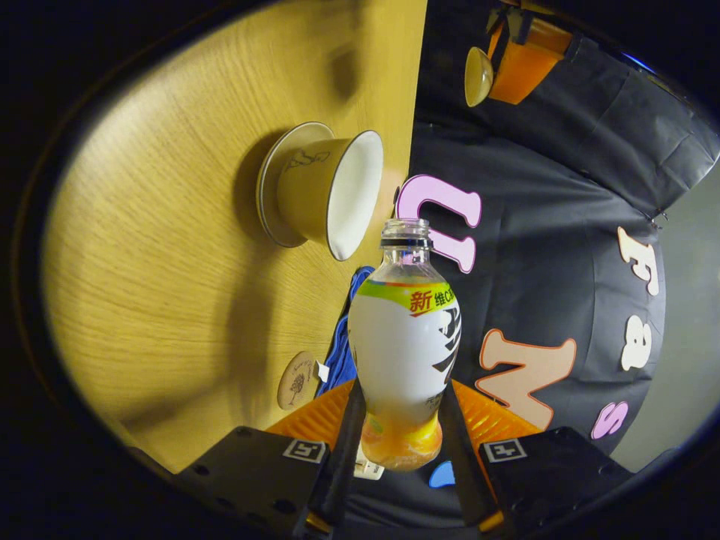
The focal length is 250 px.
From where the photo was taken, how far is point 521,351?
1.702 feet

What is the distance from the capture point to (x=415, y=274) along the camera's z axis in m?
0.115

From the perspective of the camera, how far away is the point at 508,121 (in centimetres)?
55.7

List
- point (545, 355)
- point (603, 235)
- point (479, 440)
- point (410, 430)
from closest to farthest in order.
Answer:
point (479, 440) → point (410, 430) → point (545, 355) → point (603, 235)

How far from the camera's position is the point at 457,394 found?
11.8 centimetres

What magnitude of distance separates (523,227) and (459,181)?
310 mm

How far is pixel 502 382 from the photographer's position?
513 millimetres

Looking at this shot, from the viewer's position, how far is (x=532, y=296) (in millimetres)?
605

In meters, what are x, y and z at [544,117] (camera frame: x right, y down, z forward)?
(0.572, -0.607, 0.449)

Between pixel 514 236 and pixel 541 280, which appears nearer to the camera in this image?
pixel 541 280

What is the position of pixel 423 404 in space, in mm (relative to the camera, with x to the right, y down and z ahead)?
(33, 90, 115)

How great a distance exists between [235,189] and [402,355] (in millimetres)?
118

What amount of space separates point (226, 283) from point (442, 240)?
0.718 metres

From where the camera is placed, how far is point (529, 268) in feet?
2.130

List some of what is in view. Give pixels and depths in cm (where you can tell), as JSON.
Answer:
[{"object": "round coaster", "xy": [298, 380]}, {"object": "lid", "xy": [478, 75]}, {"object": "open teacup", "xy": [330, 191]}, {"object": "bottle", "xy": [405, 337], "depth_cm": 10.5}]

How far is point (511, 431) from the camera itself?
2.79 inches

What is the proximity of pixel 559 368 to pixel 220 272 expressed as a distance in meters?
0.800

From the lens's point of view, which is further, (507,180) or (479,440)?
(507,180)
